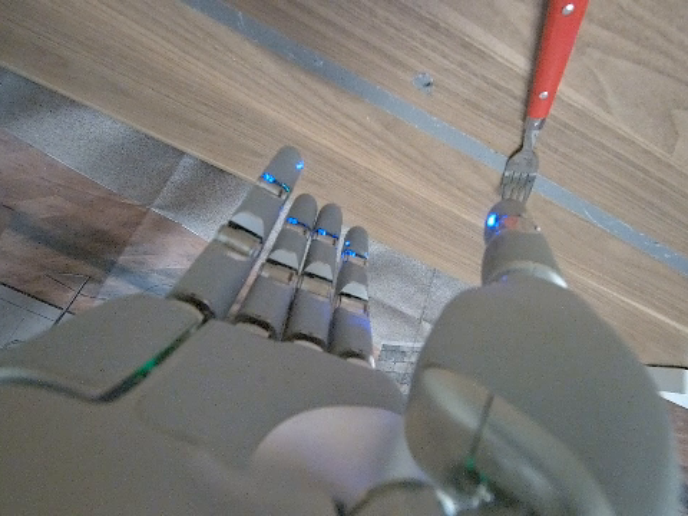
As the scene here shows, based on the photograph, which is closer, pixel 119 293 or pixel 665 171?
pixel 665 171

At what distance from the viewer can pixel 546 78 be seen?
0.609ft

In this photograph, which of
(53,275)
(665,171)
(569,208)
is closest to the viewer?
(665,171)

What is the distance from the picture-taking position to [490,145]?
10.30 inches

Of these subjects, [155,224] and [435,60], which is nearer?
[435,60]

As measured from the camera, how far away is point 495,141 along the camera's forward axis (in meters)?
0.256

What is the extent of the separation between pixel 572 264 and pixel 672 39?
27.0 centimetres

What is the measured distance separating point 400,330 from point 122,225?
428 millimetres

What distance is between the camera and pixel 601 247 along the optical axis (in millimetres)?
327

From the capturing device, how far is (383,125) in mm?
287

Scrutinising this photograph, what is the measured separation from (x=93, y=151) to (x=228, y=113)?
248mm

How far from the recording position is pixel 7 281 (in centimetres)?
41.0

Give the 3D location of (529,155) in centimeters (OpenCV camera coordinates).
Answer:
(15.3, -7.8, 25.3)

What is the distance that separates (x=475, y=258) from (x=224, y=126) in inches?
14.52

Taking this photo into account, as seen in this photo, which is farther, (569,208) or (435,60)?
(569,208)

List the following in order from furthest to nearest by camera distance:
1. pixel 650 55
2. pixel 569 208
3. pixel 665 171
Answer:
pixel 569 208 > pixel 665 171 > pixel 650 55

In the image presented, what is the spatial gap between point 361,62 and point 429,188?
0.148m

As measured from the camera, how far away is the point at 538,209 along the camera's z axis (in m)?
0.310

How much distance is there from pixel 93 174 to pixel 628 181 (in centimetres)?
61.6

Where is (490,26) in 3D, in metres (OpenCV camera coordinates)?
(0.088, -0.127, 0.186)

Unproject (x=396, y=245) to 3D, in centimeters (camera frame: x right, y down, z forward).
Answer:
(8.7, -1.8, 51.0)

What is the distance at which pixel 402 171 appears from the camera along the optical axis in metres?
0.336

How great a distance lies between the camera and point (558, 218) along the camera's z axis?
1.020ft
